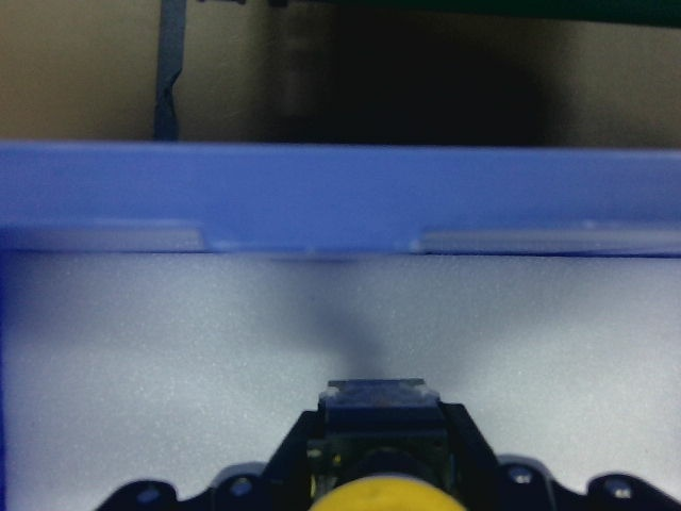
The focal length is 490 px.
The straight-line distance between the gripper tips and the yellow cap at [381, 492] is 5.8 cm.
